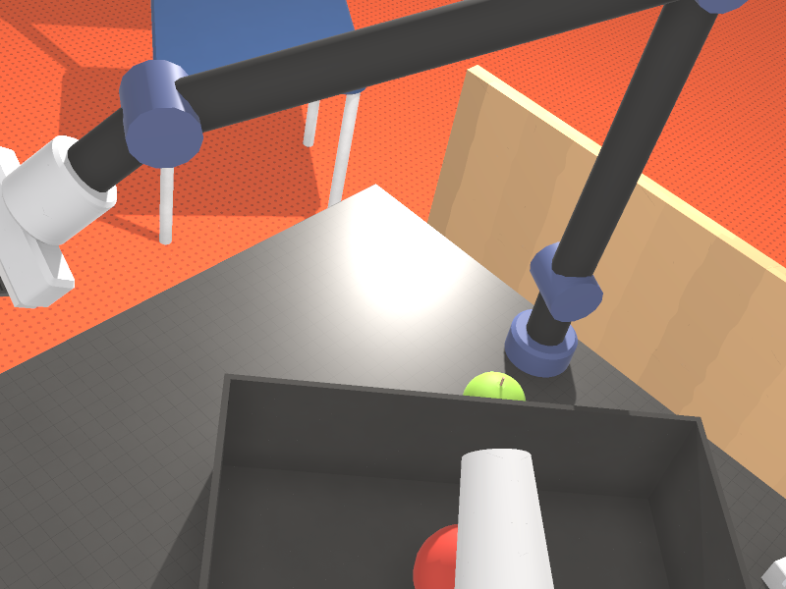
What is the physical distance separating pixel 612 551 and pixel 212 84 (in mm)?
522

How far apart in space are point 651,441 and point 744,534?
148mm

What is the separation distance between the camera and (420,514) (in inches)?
34.81

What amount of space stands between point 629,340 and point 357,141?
1632 mm

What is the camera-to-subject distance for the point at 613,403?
3.345 ft

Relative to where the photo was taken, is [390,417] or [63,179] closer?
[63,179]

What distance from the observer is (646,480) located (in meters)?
0.918

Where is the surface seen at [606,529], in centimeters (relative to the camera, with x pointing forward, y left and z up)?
(90.7, -19.0, -21.0)

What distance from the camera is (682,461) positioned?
877 mm

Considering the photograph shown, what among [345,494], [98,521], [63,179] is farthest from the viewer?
[345,494]

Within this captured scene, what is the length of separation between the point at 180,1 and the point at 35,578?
1.677m

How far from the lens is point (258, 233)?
2419 mm

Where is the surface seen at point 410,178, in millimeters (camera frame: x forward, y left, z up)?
(2669, -45, 305)

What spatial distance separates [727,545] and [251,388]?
39.0cm

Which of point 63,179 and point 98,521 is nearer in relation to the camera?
point 63,179

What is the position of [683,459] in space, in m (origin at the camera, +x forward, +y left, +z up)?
(0.875, -0.249, -0.142)

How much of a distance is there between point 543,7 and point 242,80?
0.718 ft

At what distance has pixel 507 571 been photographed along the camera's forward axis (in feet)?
2.302

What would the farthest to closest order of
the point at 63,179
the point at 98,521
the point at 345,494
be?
the point at 345,494 > the point at 98,521 > the point at 63,179

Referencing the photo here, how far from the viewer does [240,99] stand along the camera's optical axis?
70.7 cm

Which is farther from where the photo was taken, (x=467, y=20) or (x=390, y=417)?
(x=390, y=417)

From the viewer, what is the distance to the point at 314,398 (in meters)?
0.823

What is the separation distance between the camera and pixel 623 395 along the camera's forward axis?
103.0cm
